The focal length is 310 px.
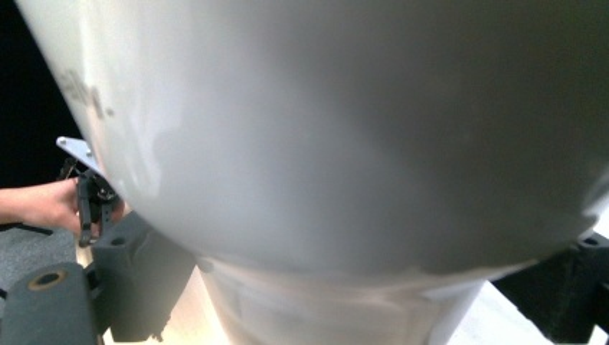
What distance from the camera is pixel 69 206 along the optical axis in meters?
0.395

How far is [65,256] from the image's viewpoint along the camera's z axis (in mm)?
1336

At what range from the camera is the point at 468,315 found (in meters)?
0.296

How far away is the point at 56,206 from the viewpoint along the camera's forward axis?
38.8 centimetres

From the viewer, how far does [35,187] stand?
0.389 meters

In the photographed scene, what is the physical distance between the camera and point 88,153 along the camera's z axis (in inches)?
13.67

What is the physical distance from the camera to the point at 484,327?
0.287 m

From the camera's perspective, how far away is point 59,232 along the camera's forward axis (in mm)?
1459
